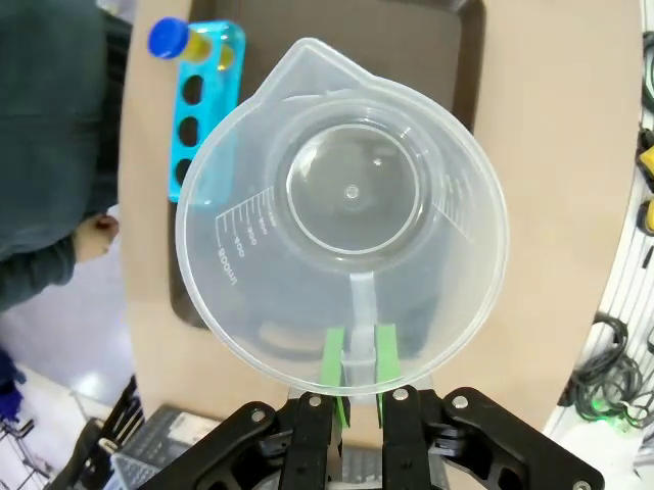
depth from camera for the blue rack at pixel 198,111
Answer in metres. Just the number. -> 0.297
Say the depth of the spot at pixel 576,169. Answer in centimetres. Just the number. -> 33.0
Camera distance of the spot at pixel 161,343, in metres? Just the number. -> 0.449
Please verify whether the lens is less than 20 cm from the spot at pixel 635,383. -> no
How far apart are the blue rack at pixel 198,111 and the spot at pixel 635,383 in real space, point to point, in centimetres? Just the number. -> 80.9
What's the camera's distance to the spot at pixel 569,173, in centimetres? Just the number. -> 33.2
